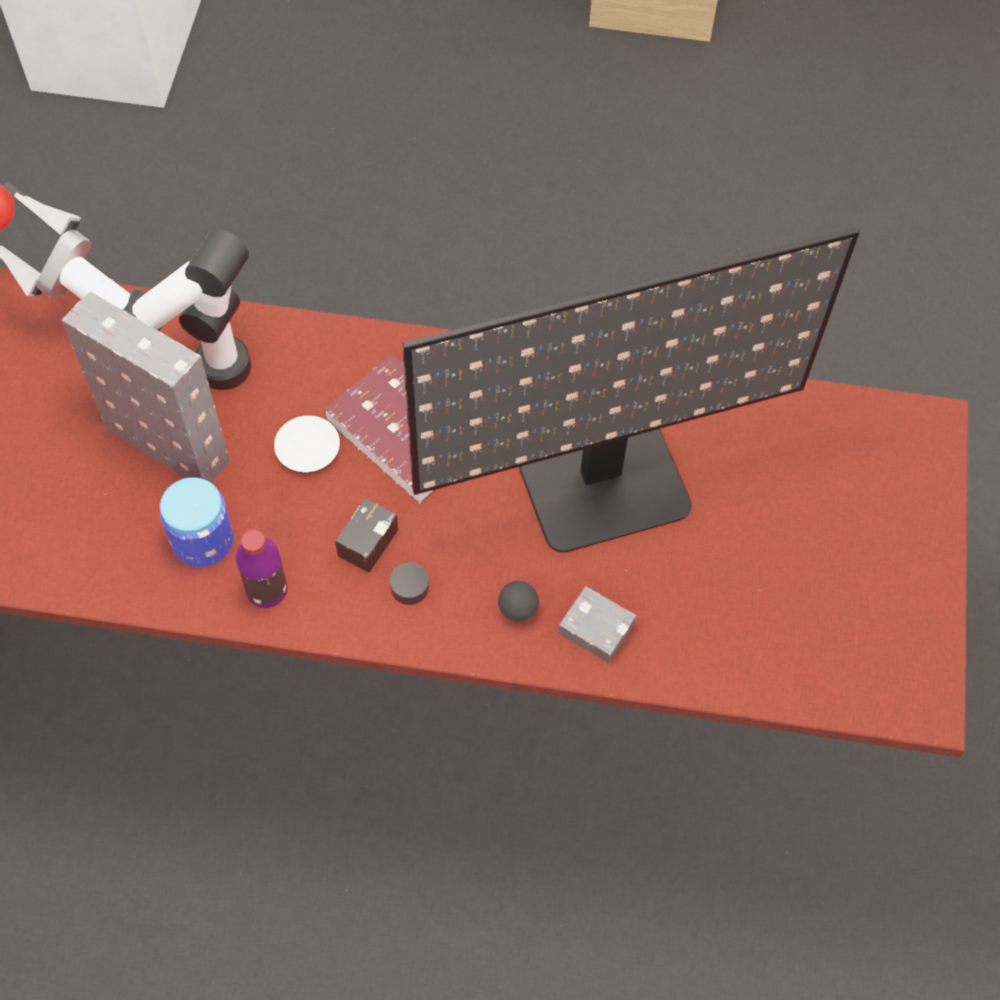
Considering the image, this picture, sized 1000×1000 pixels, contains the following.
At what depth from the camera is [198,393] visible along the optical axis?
2024mm

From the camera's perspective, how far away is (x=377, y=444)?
2.20 meters

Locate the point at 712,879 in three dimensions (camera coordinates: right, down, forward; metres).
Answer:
(0.378, 0.675, 2.704)

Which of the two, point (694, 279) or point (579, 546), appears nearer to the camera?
point (694, 279)

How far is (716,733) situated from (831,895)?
0.35 m

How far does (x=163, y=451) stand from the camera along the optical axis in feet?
7.12

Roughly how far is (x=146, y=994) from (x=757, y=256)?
165.4 cm

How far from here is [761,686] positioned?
81.33 inches

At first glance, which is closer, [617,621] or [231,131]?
[617,621]

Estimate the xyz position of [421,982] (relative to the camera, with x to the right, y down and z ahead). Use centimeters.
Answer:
(-13.5, 82.9, 261.1)

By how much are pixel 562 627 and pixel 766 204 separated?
5.530 feet

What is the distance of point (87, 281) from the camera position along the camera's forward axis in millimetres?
2123

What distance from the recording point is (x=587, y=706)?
2.86m

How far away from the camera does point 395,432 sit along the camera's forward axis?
7.254ft

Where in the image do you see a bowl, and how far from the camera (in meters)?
(306, 443), 2.231 meters

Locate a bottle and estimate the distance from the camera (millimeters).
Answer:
(261, 570), 2013 millimeters

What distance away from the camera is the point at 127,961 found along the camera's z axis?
8.594 feet

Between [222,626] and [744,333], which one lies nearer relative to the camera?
[744,333]

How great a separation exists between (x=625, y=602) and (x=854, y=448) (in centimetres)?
43.1
